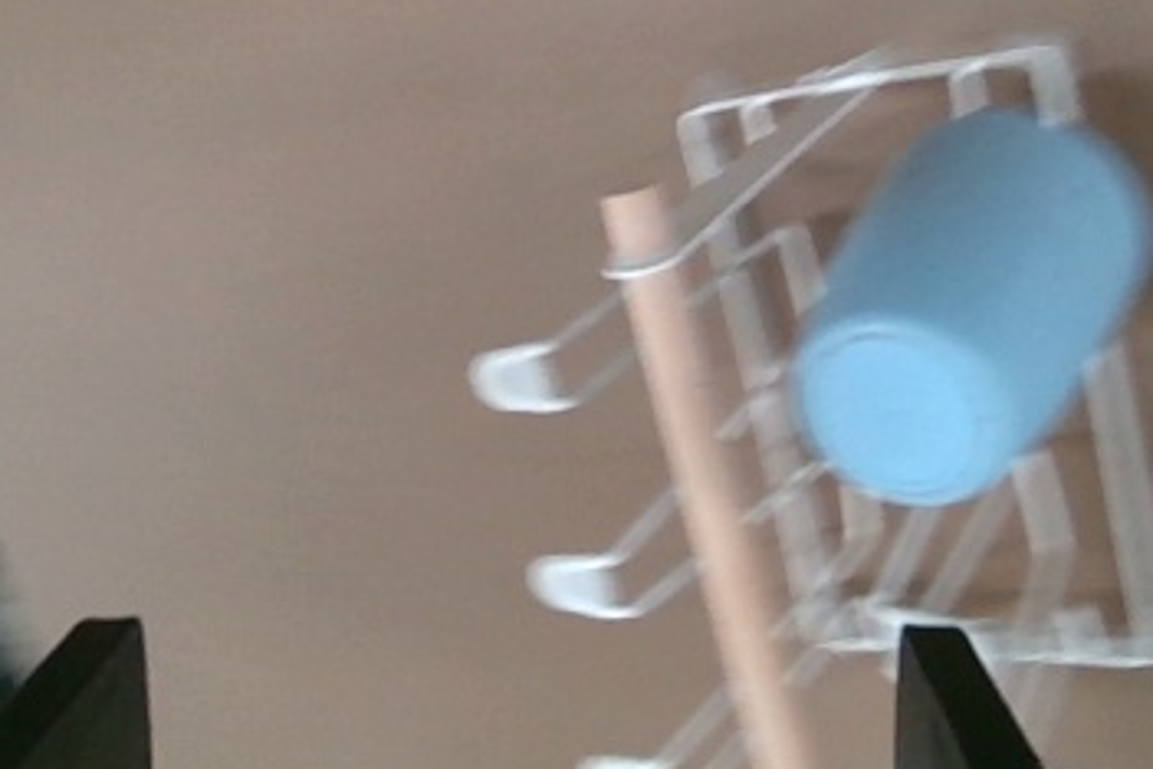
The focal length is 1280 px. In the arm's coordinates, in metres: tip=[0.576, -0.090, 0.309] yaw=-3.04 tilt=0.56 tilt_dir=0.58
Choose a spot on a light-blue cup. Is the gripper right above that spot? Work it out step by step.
Light-blue cup: pixel (977, 307)
Where the gripper would land: (891, 279)
Gap right in the image ≈ 0.020 m
Gap up in the image ≈ -0.003 m
Image right, in the arm's axes = (cos(yaw), sin(yaw)) = (cos(-3.04), sin(-3.04)) = (-0.995, -0.101)
Image up, in the arm's axes = (-sin(yaw), cos(yaw)) = (0.101, -0.995)
Move = gap right * image right + gap up * image up = 0.020 * (-0.995, -0.101) + (-0.003) * (0.101, -0.995) = (-0.020, 0.001) m
Goal = tip + move = (0.576, -0.090) + (-0.020, 0.001) = (0.556, -0.089) m
Length of the move = sqrt((-0.020)^2 + 0.001^2) = 0.02002 m
Lined up (within 0.02 m)? 0.02002 >= 0.02, so no
